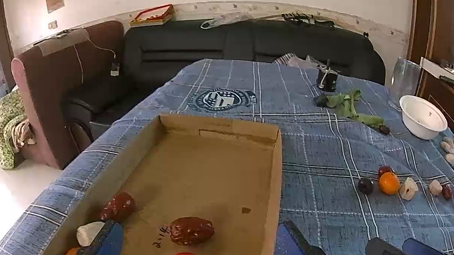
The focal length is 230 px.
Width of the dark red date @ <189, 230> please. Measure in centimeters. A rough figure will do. 3 cm
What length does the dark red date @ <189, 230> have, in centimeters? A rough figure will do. 5 cm
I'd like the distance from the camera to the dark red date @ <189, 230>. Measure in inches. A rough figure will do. 8 in
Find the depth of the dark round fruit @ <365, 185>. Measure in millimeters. 255 mm
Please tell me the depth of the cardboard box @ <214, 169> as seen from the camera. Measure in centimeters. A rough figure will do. 31 cm
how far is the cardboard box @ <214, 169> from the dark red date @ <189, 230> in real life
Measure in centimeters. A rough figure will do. 12 cm
